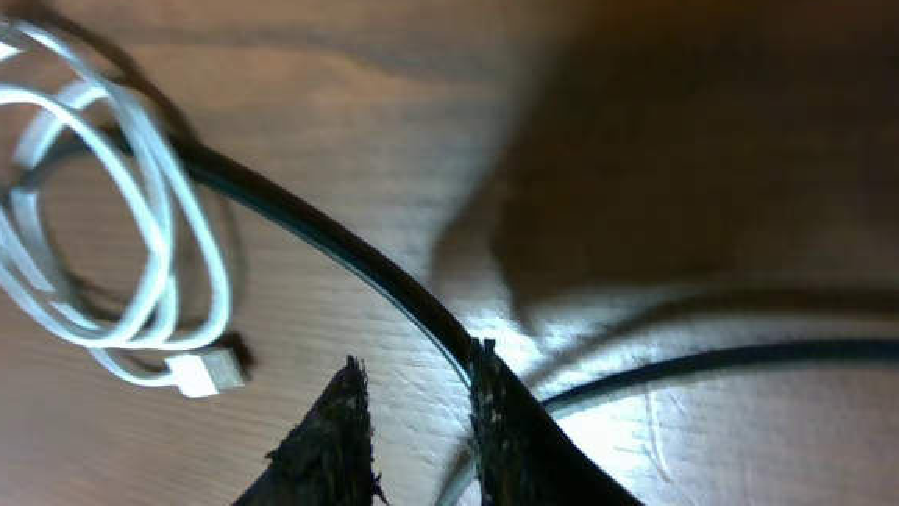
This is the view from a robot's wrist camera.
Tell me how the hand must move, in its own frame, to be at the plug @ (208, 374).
Left: 58 millimetres / down: 31 millimetres / forward: 45 millimetres.
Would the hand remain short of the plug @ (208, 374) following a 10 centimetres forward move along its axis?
Nope.
